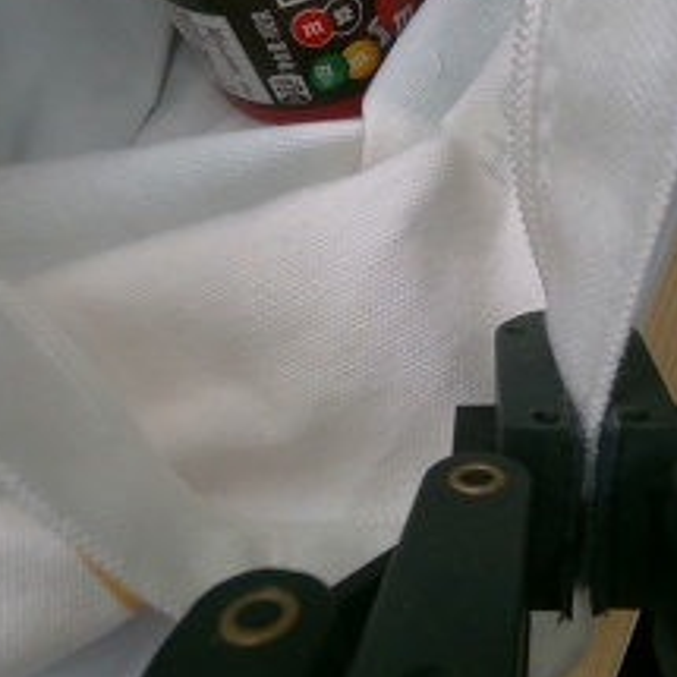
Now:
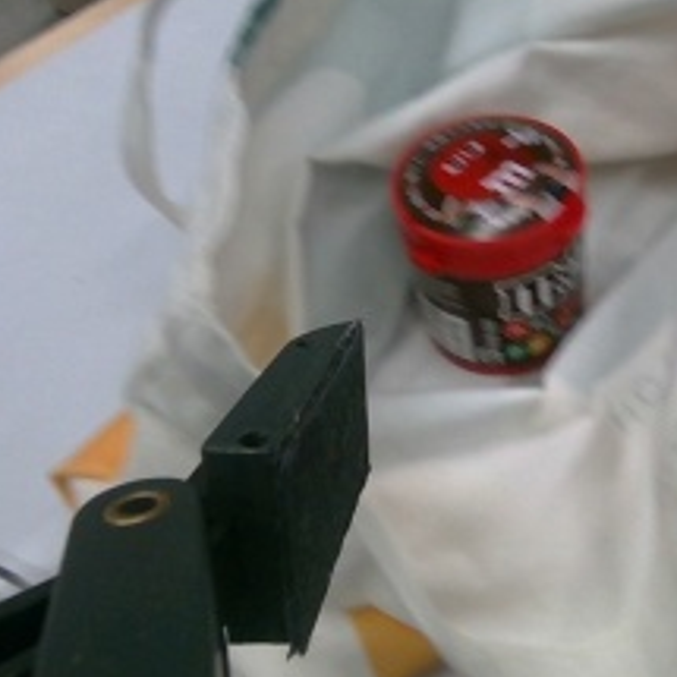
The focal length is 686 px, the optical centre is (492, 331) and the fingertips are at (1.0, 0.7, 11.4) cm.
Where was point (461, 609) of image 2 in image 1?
[241, 474]
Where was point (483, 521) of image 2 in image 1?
[266, 328]
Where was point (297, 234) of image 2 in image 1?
out of view
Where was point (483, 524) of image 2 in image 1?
[266, 333]
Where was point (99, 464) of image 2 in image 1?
out of view
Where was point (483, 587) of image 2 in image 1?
[274, 436]
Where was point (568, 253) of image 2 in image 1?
out of view
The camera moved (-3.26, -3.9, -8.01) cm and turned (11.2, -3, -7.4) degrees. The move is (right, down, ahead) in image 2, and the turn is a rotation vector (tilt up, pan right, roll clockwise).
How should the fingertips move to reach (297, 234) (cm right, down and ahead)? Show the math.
Match in image 1: out of view, so can't triangulate
Depth ~ 23.4 cm
Right of the camera = (x - centre x) * depth / focal length = (297 - 492) * 23.4 / 686 = -6.7 cm
Down from the camera = (y - centre y) * depth / focal length = (234 - 331) * 23.4 / 686 = -3.3 cm
Offset = (right, down, depth) - fingertips = (-6.7, -3.3, 23.4) - (1.0, 0.7, 11.4) = (-7.7, -4.0, 12.0) cm
Between the fingers? no
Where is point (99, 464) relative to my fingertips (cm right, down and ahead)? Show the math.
Match in image 1: out of view, so can't triangulate
Depth ~ 21.2 cm
Right of the camera ~ -12.3 cm
Down from the camera ~ 4.2 cm
Offset = (right, down, depth) - fingertips = (-12.3, 4.2, 21.2) - (1.0, 0.7, 11.4) = (-13.3, 3.5, 9.8) cm
Between the fingers? no
